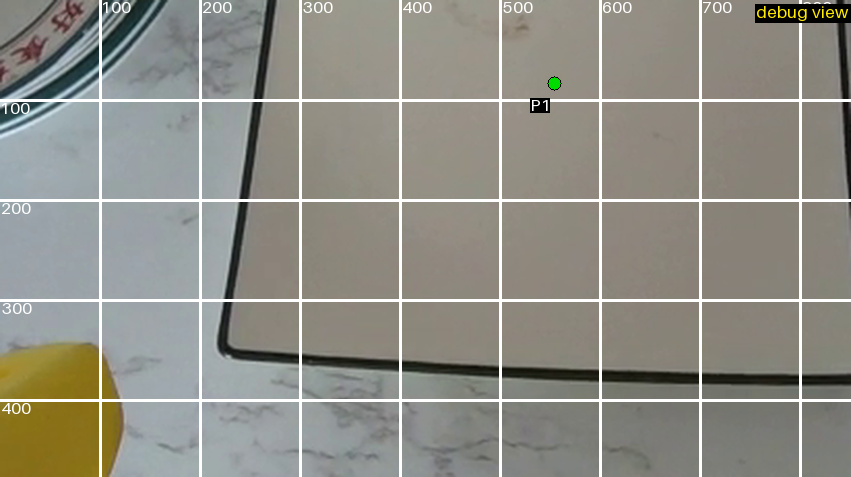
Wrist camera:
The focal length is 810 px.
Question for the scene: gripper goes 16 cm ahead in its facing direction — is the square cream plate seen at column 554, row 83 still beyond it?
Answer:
Yes
